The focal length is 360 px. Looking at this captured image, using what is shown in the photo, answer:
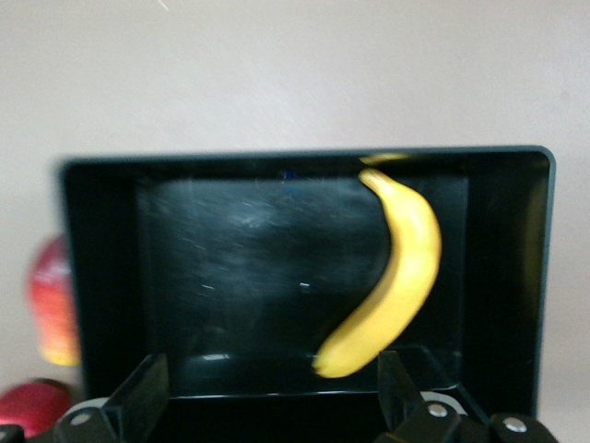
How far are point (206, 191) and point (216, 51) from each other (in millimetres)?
122

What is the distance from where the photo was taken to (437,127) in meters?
0.320

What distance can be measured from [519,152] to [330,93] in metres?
0.158

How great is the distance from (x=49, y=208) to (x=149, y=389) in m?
0.274

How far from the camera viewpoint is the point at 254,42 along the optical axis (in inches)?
12.14

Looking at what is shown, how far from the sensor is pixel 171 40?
30.7 cm

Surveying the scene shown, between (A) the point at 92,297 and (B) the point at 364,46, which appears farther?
(B) the point at 364,46

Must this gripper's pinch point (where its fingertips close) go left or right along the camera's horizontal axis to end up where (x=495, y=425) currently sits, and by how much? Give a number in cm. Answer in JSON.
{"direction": "right", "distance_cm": 6.4}

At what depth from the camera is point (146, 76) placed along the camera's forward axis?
0.311 m

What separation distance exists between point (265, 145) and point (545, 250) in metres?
0.231

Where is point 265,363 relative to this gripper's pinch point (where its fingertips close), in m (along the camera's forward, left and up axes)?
(0.183, 0.022, -0.072)

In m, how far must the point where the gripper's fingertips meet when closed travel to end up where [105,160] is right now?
0.173

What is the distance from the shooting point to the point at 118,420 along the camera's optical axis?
4.37 inches

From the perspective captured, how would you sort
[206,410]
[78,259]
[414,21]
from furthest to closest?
1. [206,410]
2. [414,21]
3. [78,259]

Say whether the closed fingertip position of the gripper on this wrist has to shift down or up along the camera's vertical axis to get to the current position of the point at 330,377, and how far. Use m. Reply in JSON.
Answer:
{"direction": "down", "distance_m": 0.076}

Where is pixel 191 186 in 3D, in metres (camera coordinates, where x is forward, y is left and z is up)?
(0.324, 0.097, 0.035)

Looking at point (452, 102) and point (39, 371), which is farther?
point (39, 371)

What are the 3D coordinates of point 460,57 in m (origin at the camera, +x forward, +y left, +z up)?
(0.312, -0.143, 0.147)

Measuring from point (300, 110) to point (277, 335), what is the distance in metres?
0.211

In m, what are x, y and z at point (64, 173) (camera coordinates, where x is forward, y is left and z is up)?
(0.234, 0.155, 0.034)

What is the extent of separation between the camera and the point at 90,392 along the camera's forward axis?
0.257m

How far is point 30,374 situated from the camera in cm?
35.0

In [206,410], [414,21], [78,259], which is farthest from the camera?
[206,410]

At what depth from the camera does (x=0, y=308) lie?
1.118 feet

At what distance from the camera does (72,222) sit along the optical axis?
24.2 centimetres

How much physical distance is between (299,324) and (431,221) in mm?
155

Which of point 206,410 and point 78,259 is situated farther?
point 206,410
